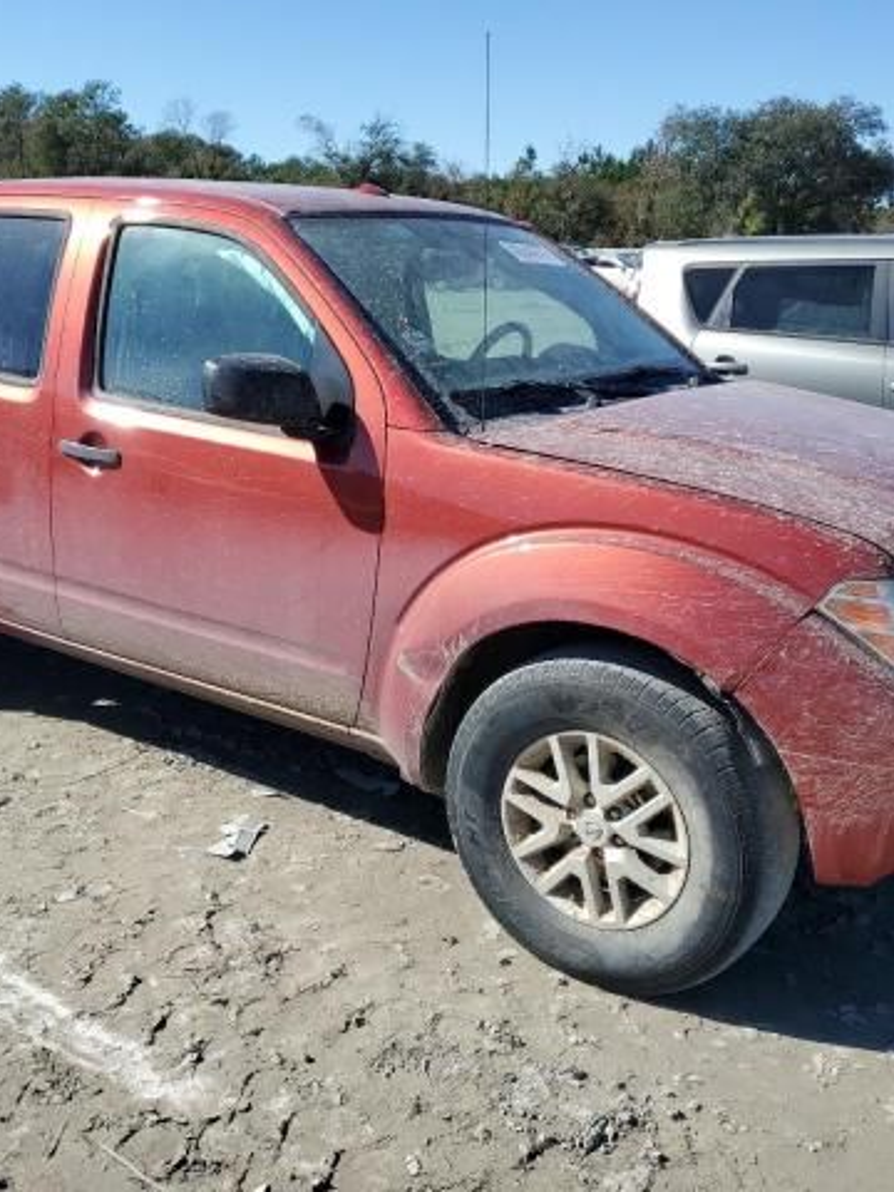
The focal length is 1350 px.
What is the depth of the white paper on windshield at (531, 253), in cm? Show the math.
Edges: (499, 245), (557, 249)
Actual span: about 18.8 cm
Span in pixels = sqrt((557 - 499)^2 + (249 - 245)^2) = 58 px
Distance = focal length * actual span / span in pixels = 1350 * 18.8 / 58 = 437.6 cm
